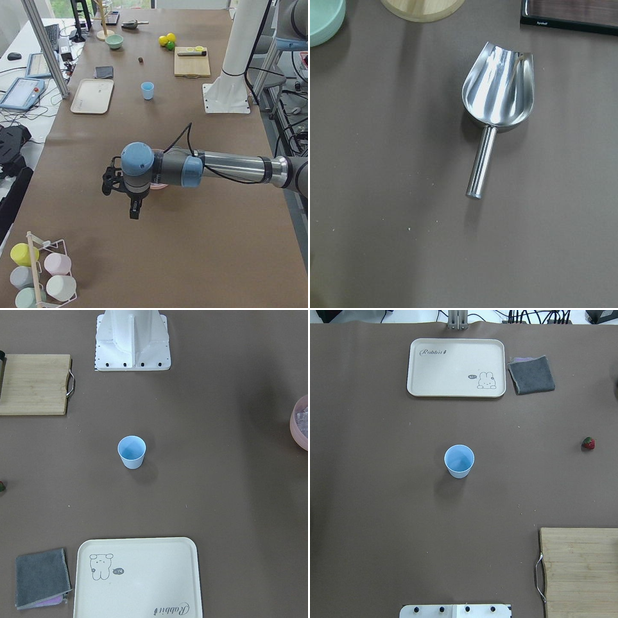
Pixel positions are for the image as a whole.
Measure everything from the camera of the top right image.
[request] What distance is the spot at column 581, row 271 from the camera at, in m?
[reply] 0.388 meters
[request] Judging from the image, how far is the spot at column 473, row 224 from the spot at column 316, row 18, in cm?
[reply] 38.1 centimeters
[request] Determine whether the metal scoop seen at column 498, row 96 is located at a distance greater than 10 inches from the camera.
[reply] Yes
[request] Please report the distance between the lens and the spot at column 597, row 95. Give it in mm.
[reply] 442 millimeters
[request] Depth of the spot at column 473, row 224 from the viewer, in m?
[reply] 0.397 meters
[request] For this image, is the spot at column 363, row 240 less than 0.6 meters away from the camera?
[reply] Yes
